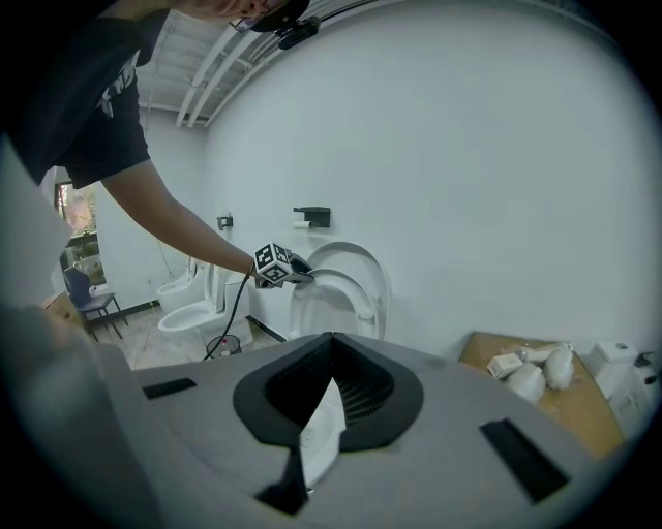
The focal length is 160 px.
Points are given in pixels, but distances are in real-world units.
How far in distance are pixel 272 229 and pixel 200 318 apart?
89.4cm

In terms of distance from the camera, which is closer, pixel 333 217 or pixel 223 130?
pixel 333 217

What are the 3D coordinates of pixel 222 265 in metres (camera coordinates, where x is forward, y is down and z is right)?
(0.376, 0.021, -0.303)

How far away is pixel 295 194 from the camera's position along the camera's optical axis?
0.894 meters

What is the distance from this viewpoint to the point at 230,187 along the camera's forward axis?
4.452 ft

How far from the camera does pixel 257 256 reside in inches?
14.82

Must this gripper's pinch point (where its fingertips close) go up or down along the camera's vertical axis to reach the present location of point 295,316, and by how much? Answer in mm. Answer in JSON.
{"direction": "down", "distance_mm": 197}

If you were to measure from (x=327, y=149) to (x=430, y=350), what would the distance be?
3.743 feet

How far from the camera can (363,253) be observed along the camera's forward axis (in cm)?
52.4

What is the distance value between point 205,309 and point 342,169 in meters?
1.453

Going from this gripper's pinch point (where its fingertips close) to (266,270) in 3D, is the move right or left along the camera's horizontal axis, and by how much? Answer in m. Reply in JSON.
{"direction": "left", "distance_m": 0.157}

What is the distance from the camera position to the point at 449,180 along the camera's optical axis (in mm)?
480

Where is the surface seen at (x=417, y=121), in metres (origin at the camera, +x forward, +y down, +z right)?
(0.483, -0.569, 0.349)

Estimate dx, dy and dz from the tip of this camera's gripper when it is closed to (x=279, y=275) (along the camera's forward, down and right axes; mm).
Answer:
(285, -6, -133)

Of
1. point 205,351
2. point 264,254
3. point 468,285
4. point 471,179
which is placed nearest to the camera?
point 264,254

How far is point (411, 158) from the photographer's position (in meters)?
0.539

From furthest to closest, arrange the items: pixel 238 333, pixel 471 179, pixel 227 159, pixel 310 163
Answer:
1. pixel 227 159
2. pixel 238 333
3. pixel 310 163
4. pixel 471 179

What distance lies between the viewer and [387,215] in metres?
0.639

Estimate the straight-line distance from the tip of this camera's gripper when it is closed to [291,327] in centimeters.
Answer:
60.4

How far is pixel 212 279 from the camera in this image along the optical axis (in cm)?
114.2

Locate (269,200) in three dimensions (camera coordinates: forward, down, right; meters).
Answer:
(1.035, -0.402, -0.458)

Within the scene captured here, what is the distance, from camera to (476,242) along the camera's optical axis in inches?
18.34

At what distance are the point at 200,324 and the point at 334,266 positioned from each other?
109.9 cm

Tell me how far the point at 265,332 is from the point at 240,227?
1055 mm

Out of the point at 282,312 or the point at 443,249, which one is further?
the point at 282,312

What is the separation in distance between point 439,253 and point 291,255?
21.78 inches

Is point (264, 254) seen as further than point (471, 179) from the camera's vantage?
No
